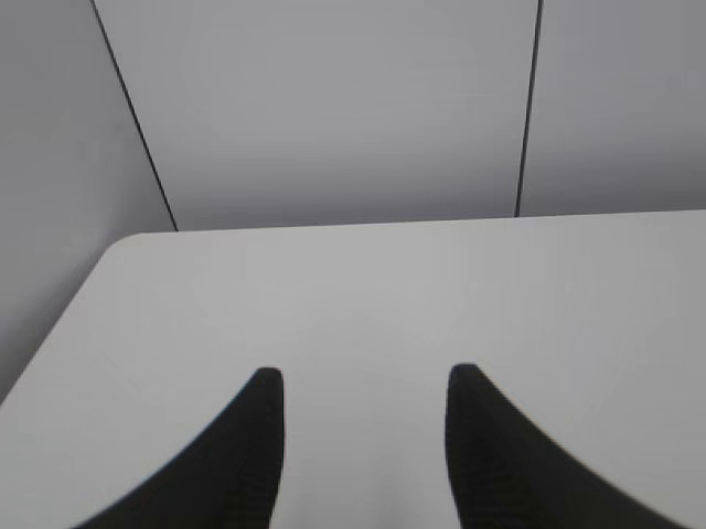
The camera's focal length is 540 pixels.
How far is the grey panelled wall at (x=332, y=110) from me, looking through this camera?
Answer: 52.3 cm
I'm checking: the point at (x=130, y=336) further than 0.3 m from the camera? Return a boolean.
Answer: true
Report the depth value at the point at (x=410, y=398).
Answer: 33.7 cm
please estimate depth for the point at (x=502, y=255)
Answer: 43.4 cm
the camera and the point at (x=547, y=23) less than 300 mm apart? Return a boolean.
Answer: false
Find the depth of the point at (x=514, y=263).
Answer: 42.4 cm
